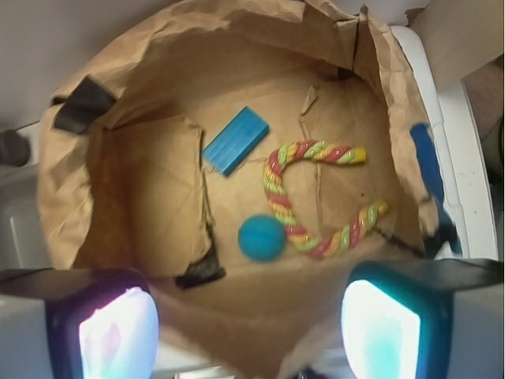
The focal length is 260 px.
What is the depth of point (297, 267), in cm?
24.1
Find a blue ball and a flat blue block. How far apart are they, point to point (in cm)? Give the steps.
Blue ball: at (262, 238), depth ≈ 21.3 cm
Flat blue block: at (235, 141), depth ≈ 23.8 cm
Offset across the image ≈ 8.6 cm
Depth offset = 23.8 − 21.3 = 2.5 cm
Straight-line distance = √(offset across the image² + depth offset²) = √(8.6² + 2.5²) = 9.0 cm
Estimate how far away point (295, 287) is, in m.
0.227
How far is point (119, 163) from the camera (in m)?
0.258
